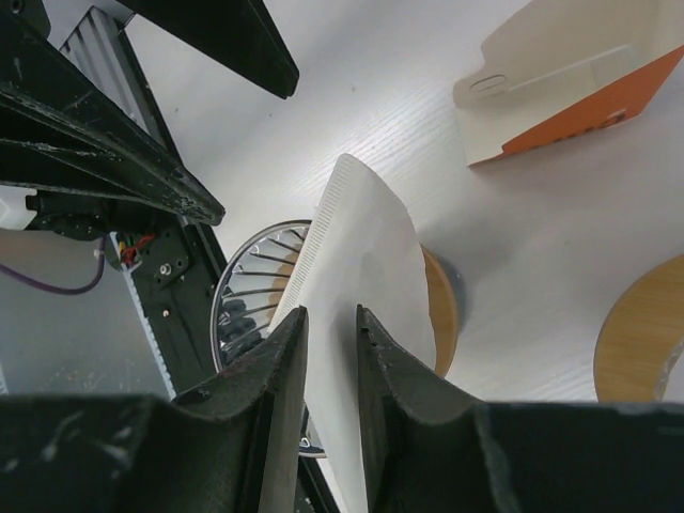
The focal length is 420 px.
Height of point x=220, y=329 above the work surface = 192 millimeters
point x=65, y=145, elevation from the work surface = 292 millimeters
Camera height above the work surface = 360 millimeters
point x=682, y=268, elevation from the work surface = 143 millimeters
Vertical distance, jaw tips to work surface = 229 millimeters
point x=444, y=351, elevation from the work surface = 138 millimeters
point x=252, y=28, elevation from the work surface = 246 millimeters
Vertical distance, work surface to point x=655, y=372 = 144 millimeters
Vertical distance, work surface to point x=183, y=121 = 0 millimeters
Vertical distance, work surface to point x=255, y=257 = 189 millimeters
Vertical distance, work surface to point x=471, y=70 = 0 millimeters
